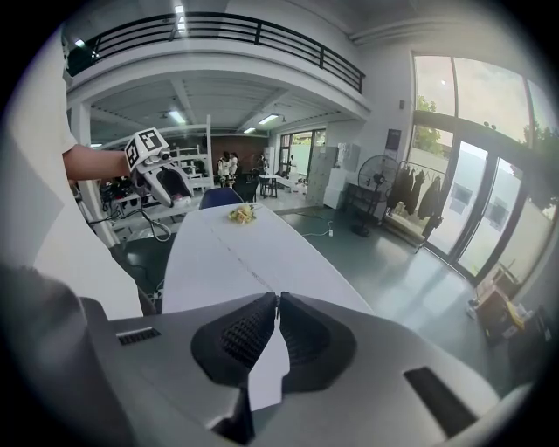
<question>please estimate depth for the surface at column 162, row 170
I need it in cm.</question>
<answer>24.5 centimeters.</answer>
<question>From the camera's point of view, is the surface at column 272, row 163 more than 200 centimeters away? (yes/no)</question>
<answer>Yes.</answer>
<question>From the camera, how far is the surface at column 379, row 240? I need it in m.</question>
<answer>2.210 meters.</answer>
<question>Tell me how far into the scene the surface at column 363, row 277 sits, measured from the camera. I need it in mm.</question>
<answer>1444 millimeters.</answer>
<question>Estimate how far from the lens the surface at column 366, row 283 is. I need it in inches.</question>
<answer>53.5 inches.</answer>
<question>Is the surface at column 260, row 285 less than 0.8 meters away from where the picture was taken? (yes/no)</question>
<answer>Yes.</answer>
